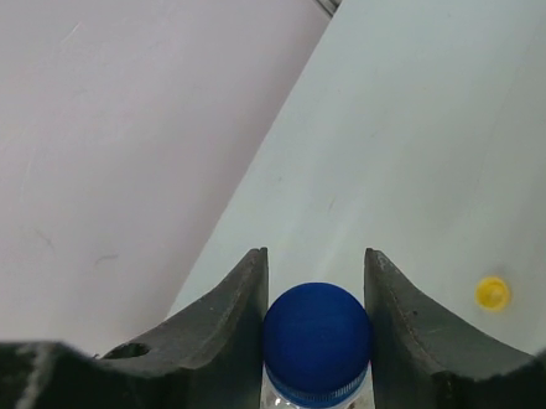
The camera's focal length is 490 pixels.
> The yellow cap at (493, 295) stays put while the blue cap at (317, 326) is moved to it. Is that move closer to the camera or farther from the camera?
farther
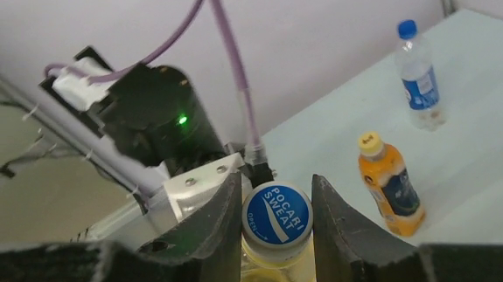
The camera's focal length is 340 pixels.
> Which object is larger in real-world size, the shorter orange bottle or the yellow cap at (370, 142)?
shorter orange bottle
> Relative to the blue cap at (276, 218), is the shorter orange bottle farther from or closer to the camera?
farther
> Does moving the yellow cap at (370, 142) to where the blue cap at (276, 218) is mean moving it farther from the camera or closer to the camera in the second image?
closer
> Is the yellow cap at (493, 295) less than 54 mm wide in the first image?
Yes.
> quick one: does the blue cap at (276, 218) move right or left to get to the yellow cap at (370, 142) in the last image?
right
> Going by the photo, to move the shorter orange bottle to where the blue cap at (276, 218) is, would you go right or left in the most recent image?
left
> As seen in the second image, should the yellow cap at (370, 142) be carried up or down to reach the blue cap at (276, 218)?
down
